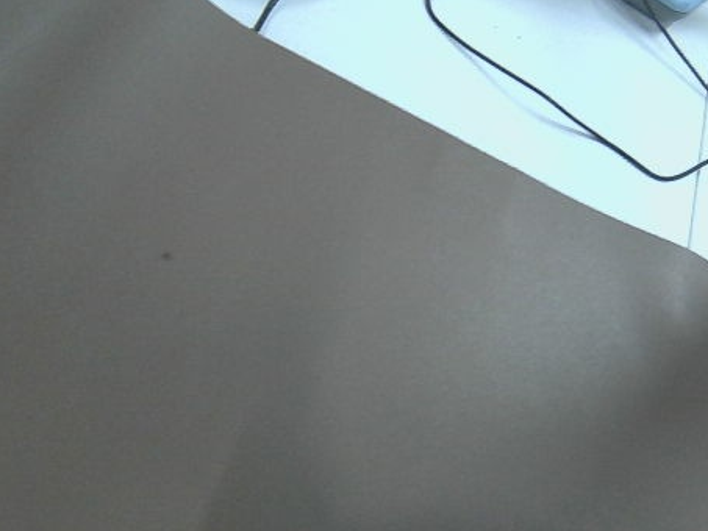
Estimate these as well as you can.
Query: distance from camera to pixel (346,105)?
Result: About 32.9 cm.
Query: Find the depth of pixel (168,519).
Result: 23.4 cm from the camera.
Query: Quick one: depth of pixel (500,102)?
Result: I'd say 50.9 cm.
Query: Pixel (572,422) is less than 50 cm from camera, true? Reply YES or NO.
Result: YES
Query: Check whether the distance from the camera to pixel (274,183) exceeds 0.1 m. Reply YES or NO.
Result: YES
